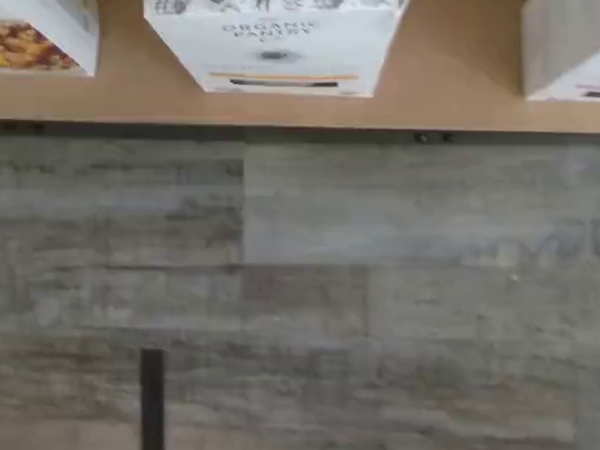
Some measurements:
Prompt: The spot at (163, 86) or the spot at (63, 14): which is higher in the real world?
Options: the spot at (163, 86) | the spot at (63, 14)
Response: the spot at (63, 14)

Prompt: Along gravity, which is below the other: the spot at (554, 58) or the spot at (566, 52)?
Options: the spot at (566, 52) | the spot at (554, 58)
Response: the spot at (554, 58)

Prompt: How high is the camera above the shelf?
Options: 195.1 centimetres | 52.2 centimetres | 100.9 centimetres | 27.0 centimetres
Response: 52.2 centimetres

